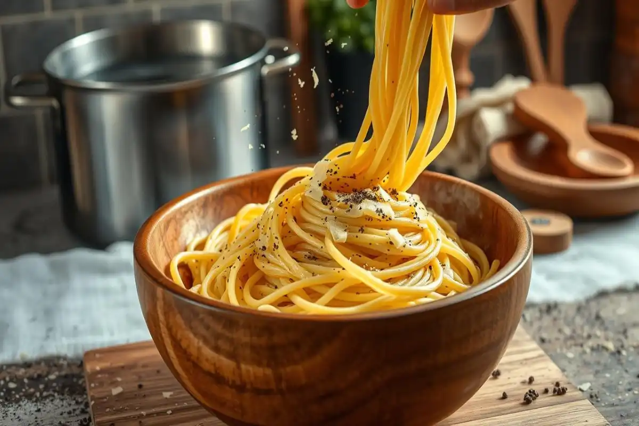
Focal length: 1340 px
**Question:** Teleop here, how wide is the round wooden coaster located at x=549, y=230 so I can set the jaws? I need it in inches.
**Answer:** Roughly 2.0 in.

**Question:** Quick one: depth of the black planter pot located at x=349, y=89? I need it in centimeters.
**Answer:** It's roughly 139.8 cm from the lens.

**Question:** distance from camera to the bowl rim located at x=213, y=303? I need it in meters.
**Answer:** I'd estimate 0.827 m.

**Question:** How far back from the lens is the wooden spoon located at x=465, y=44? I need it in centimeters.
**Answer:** 140.0 cm or so.

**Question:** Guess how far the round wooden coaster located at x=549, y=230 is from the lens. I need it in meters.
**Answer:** Looks like 1.195 m.

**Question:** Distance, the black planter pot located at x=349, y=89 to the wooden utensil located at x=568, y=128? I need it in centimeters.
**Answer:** Looks like 23.6 cm.

